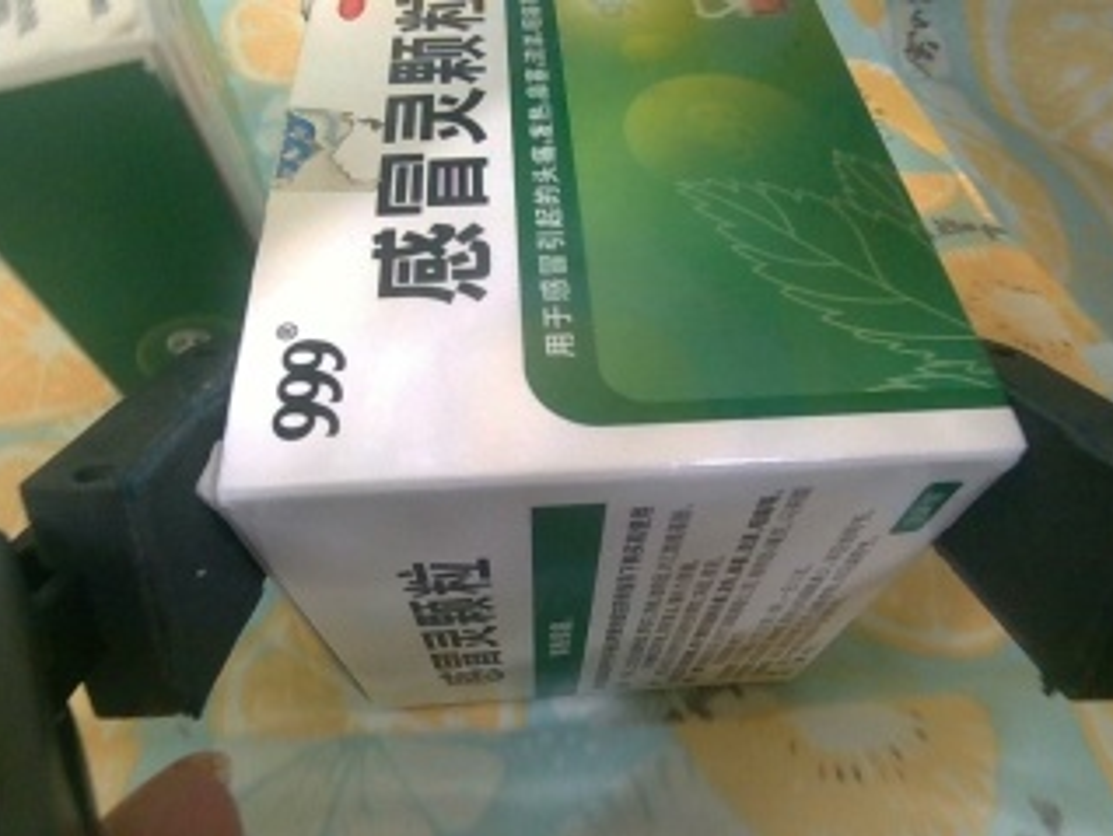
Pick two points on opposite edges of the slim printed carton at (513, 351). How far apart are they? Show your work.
Actual size ~ 7.2 cm
Opposite edges: (243, 351), (978, 351)
Apparent size = 978 - 243 = 735 px
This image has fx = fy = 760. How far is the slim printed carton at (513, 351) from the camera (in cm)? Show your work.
Distance from the camera = focal length * actual size / apparent size = 760 * 7.2 / 735 = 7.4 cm
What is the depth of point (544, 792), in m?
0.123
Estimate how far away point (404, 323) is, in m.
0.074
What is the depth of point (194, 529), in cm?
7.2
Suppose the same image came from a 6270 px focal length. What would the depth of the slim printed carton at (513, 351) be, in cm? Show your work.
Distance from the camera = focal length * actual size / apparent size = 6270 * 7.2 / 735 = 61.4 cm
